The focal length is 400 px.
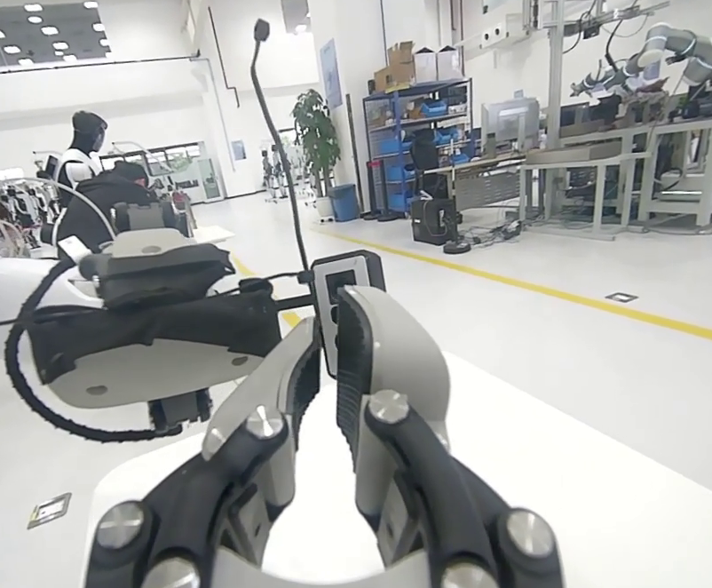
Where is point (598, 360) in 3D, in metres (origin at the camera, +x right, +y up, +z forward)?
(1.064, -0.302, 1.840)

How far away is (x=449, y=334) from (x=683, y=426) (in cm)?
103.7

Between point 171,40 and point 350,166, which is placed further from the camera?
point 171,40

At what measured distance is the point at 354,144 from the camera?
5195 mm

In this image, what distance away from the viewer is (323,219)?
5.887 metres

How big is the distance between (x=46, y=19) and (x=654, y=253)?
8128 mm

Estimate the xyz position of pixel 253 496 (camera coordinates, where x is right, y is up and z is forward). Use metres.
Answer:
(-0.021, -0.042, 0.078)

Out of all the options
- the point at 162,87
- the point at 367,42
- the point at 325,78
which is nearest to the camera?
the point at 367,42

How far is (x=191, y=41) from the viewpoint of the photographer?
6468mm

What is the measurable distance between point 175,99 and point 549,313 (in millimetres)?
6739

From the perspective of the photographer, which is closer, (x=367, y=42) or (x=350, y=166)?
(x=367, y=42)

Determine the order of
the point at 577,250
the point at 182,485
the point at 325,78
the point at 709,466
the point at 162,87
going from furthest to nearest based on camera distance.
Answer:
the point at 162,87, the point at 325,78, the point at 577,250, the point at 709,466, the point at 182,485

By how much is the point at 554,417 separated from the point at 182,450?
1.703ft

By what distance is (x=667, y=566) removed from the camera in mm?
348

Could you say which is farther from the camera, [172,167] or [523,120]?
[172,167]

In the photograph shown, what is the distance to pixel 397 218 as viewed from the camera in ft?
17.495

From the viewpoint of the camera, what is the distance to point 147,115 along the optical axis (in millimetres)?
6361

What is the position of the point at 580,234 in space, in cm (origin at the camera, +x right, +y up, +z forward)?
(188.3, 48.7, 357.5)

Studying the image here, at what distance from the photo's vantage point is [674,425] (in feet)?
4.686

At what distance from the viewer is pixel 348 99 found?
15.485ft

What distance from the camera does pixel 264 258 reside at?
4258mm

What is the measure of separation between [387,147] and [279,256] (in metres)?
2.064

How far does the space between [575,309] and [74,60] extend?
296.06 inches
